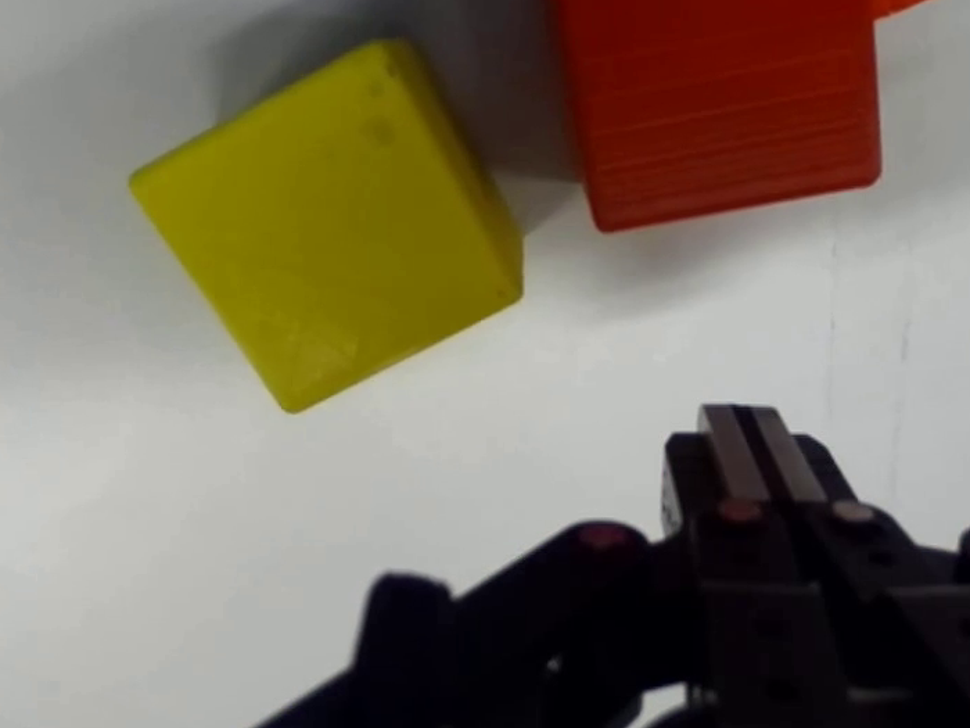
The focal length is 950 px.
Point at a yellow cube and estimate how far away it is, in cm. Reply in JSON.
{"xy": [326, 210], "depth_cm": 15.8}
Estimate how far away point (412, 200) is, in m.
0.158
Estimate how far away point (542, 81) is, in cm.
20.1
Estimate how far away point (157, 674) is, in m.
0.247
